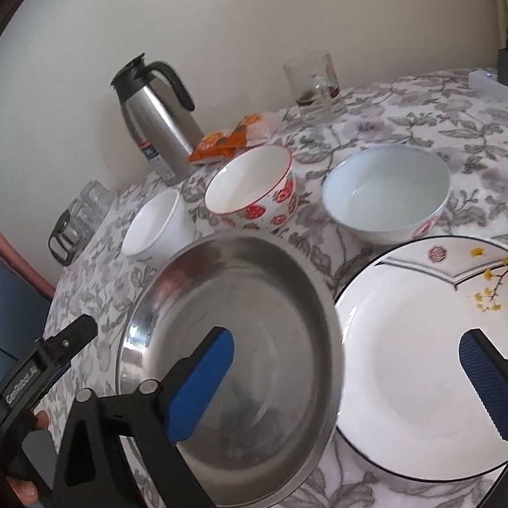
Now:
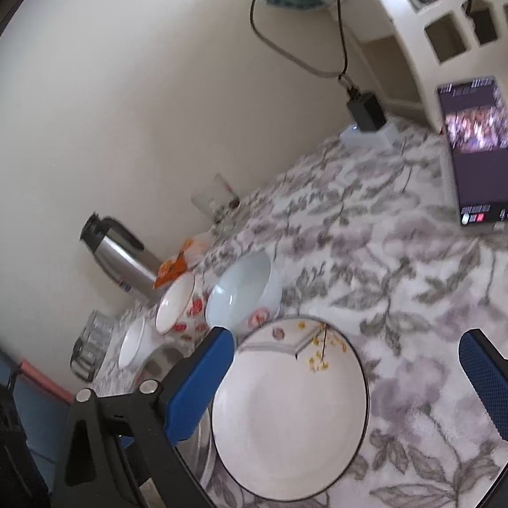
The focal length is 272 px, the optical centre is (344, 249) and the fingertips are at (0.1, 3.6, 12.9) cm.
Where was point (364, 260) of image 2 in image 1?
out of view
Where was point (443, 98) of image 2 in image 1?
out of view
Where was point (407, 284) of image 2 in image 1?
out of view
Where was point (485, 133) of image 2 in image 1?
out of view
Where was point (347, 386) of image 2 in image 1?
out of view
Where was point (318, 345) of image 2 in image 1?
[490, 280]
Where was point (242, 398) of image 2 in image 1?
[370, 323]
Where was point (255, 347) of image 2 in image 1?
[398, 264]
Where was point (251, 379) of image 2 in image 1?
[386, 302]
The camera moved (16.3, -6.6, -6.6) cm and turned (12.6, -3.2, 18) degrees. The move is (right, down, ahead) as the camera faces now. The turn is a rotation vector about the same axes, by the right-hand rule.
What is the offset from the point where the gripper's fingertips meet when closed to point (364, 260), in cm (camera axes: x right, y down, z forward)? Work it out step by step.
Match in image 1: out of view, so can't triangulate
Depth by eye ≈ 29.9 cm
Right of the camera = (x - centre x) × depth / focal length = (364 - 344) × 29.9 / 272 = 2.2 cm
Down from the camera = (y - centre y) × depth / focal length = (260 - 249) × 29.9 / 272 = 1.2 cm
From the fingertips = (right, down, depth) - fingertips = (2.2, 1.2, 29.9) - (0.1, 3.6, 12.9) = (2.1, -2.4, 17.0) cm
Would closing now pinch that exact spot? no
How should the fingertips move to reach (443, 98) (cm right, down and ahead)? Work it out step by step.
Match in image 1: out of view, so can't triangulate
Depth by eye ≈ 24.5 cm
Right of the camera ≈ 10.7 cm
Down from the camera ≈ -16.3 cm
From the fingertips = (right, down, depth) - fingertips = (10.7, -16.3, 24.5) - (0.1, 3.6, 12.9) = (10.6, -19.9, 11.6) cm
Would closing now pinch that exact spot? no
